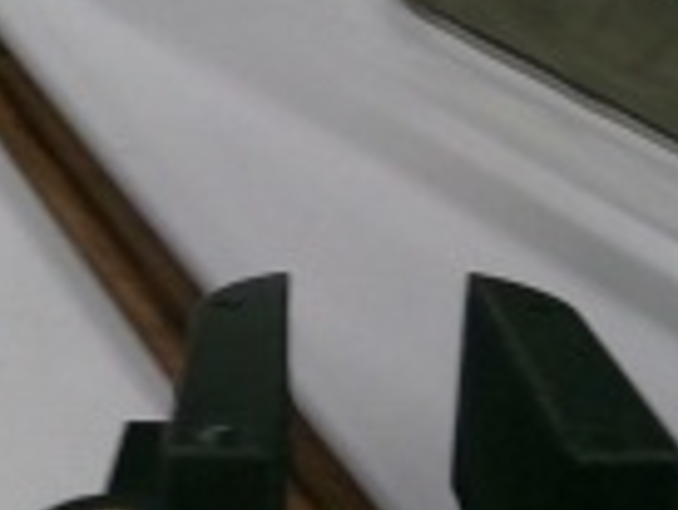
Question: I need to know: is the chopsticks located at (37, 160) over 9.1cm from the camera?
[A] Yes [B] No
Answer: [A]

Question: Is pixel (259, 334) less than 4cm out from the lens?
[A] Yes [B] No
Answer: [B]

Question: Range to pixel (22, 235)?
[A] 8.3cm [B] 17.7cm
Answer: [B]

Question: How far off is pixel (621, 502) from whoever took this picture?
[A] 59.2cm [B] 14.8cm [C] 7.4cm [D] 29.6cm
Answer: [C]

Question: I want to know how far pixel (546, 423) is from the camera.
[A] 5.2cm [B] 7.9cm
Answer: [B]

